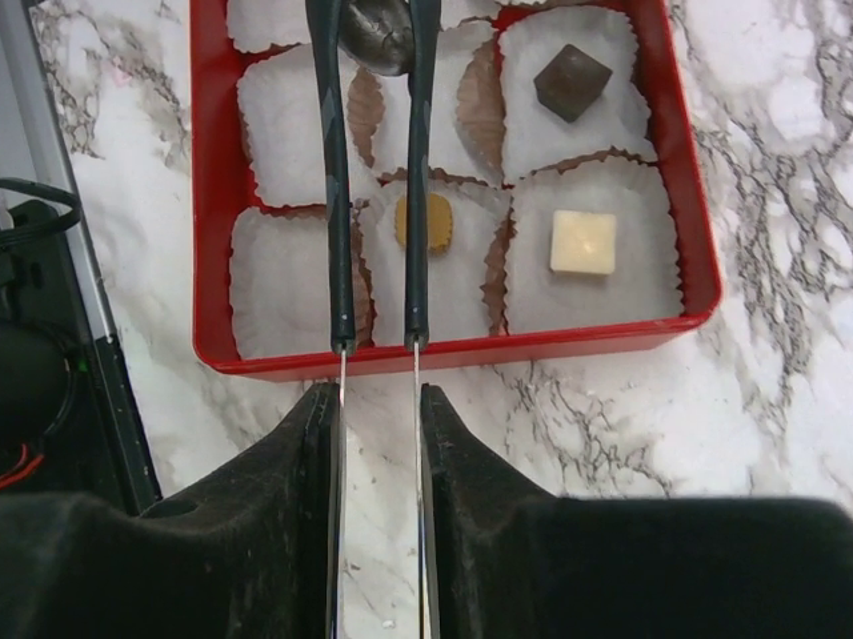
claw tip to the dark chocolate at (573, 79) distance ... 7.6 inches.
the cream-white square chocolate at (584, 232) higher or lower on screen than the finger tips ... Higher.
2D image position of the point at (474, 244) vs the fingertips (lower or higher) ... Higher.
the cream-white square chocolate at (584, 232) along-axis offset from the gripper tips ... 4.4 inches.
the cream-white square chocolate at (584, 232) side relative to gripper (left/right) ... Right.
